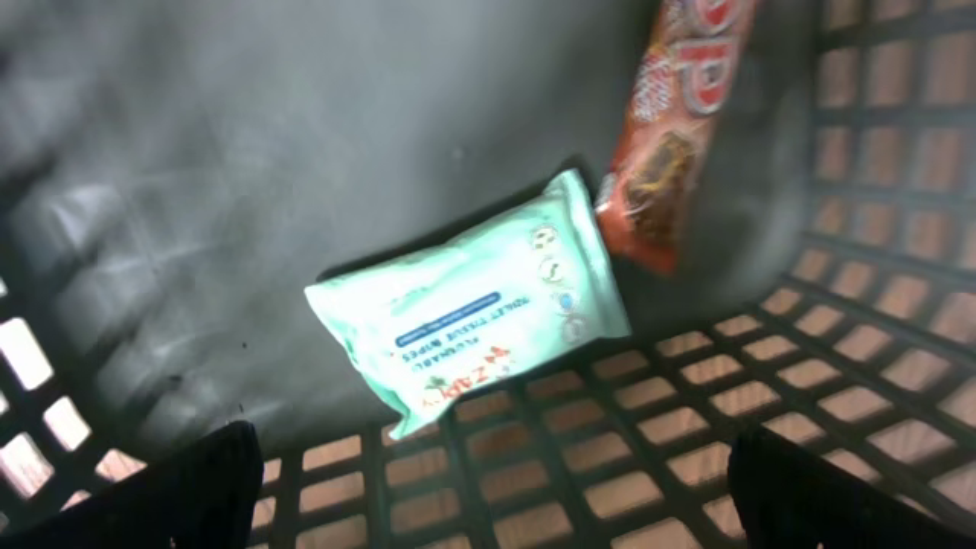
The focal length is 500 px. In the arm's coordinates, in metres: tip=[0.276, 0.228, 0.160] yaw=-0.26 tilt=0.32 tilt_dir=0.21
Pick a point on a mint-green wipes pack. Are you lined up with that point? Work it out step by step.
Mint-green wipes pack: at (462, 313)
Where the gripper would land: (406, 269)
Error right in the image: about 0.022 m
Error up in the image: about -0.019 m
Image right, in the arm's axes = (cos(yaw), sin(yaw)) = (cos(-0.26), sin(-0.26)) = (0.966, -0.257)
Image up, in the arm's axes = (-sin(yaw), cos(yaw)) = (0.257, 0.966)
Move = error right * image right + error up * image up = 0.022 * (0.966, -0.257) + (-0.019) * (0.257, 0.966) = (0.016, -0.024) m
Target = tip + move = (0.276, 0.228) + (0.016, -0.024) = (0.292, 0.204) m
Length of the move = sqrt(0.016^2 + (-0.024)^2) = 0.029 m
Lined up (within 0.02 m)? 0.029 >= 0.02, so no
